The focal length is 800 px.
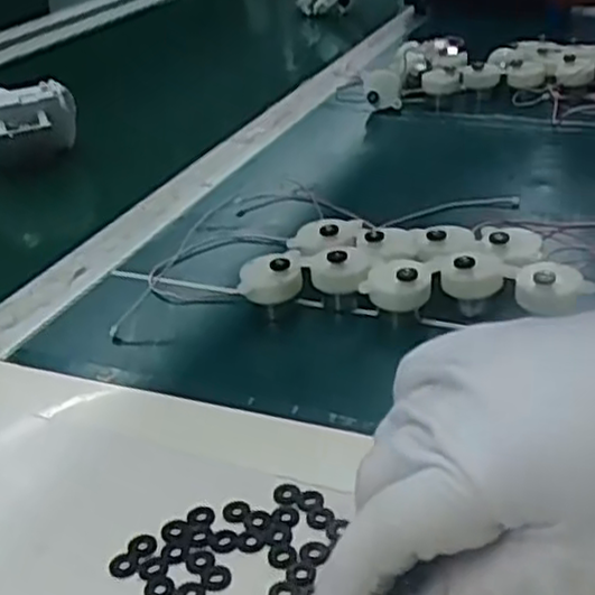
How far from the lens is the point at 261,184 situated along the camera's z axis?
571 millimetres

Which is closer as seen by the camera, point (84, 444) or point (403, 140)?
point (84, 444)

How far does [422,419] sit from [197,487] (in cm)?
12.1

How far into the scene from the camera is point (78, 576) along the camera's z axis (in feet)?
0.940

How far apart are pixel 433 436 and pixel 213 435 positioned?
0.147m

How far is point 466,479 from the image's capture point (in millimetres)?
209

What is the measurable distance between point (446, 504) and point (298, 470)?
0.122 metres

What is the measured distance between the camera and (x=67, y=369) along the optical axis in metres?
0.399

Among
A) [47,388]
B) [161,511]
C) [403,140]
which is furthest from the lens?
[403,140]

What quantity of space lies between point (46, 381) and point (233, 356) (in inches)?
3.58

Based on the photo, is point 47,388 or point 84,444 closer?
point 84,444

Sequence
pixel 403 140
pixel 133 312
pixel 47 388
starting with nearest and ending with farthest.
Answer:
pixel 47 388, pixel 133 312, pixel 403 140

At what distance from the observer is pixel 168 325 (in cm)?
43.4

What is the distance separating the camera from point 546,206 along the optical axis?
515mm

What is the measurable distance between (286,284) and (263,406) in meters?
0.075

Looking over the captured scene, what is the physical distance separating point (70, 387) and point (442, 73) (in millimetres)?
443

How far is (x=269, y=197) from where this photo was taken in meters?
0.550

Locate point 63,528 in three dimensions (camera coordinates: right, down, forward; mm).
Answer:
(-91, 89, 309)

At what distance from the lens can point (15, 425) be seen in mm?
363

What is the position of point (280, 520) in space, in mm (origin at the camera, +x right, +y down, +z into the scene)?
(-6, 85, 302)

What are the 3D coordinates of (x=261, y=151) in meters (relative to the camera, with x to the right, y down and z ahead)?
(-0.027, -0.110, 0.618)

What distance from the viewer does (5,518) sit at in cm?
31.5

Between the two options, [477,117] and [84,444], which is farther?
[477,117]
